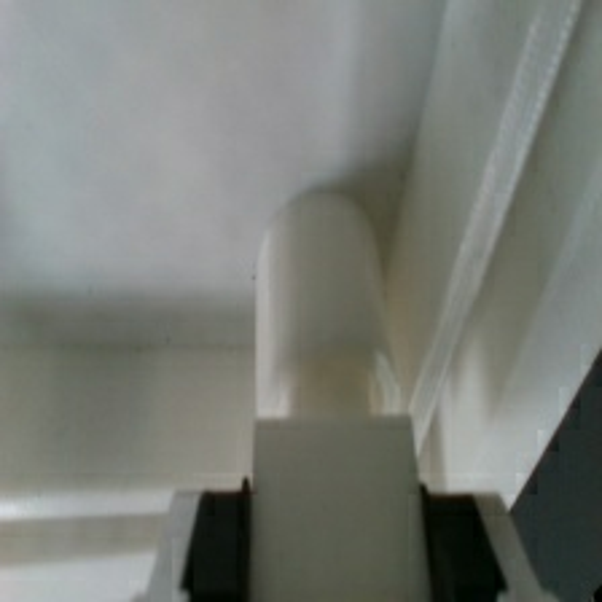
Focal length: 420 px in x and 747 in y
Are the camera and pixel <60, 229> less than 140 mm apart? Answer in JSON. -> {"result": true}
I need the actual distance from pixel <189, 296> to pixel <127, 170>, not the on-screen one. Report lengths in millimeters. Answer in JSON. -> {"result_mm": 26}
What depth would a depth sensor at the camera report for pixel <189, 313>? Report lengths in millimeters. Answer in JSON. -> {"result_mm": 117}
does the panel at <135, 162> exceed 41 mm in distance from the camera
Answer in JSON. -> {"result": true}
Taking depth into account, what's the distance between pixel <345, 87> and the panel at <135, 162>? Report lengths in millimeters. Answer in JSON. -> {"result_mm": 47}
How far off is pixel <202, 181> from whoever took this picture? Report lengths in millimeters. Answer in JSON. -> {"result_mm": 99}
From the camera's point of view, is pixel <127, 170> more than 160 mm away? Answer in JSON. -> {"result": false}
